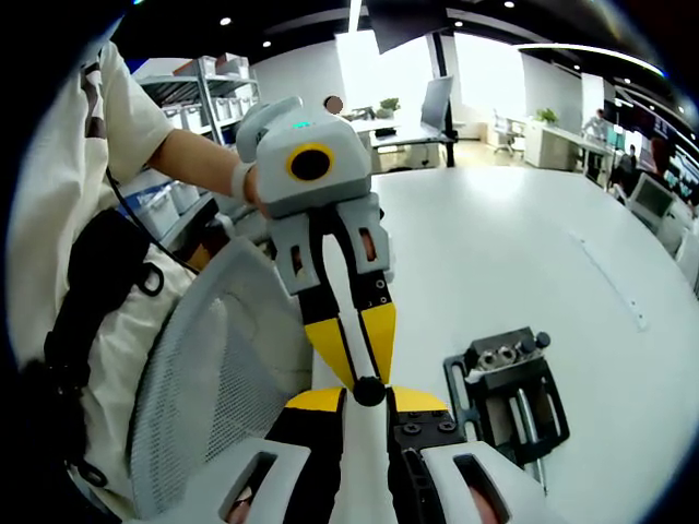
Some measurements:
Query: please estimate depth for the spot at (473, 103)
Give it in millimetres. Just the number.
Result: 3038
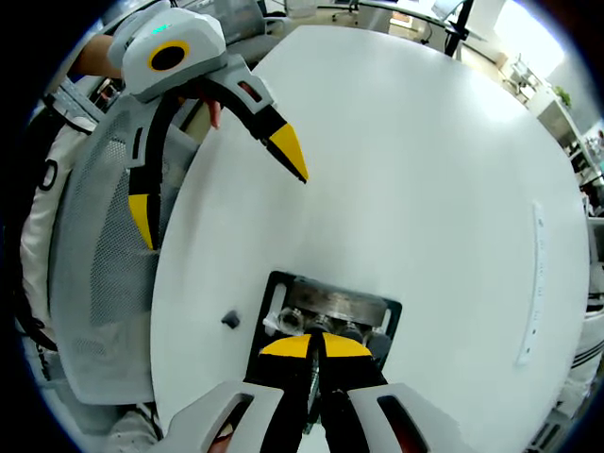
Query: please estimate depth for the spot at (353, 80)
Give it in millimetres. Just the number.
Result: 251
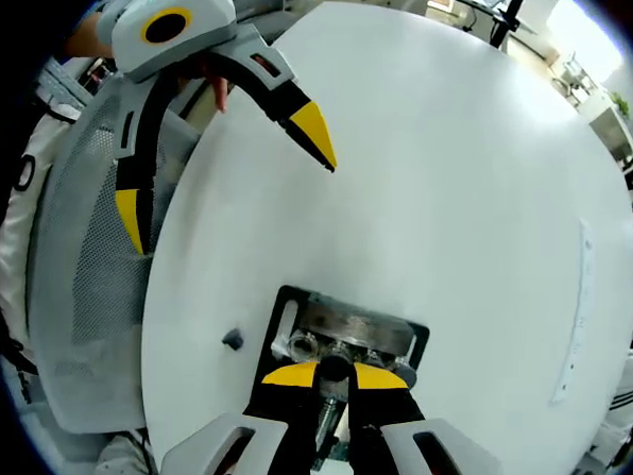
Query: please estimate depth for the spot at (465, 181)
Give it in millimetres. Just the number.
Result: 199
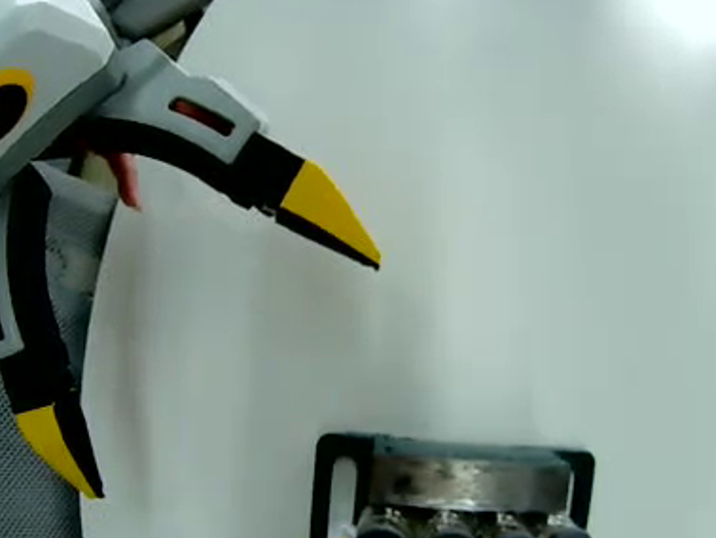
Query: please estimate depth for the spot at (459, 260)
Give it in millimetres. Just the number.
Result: 206
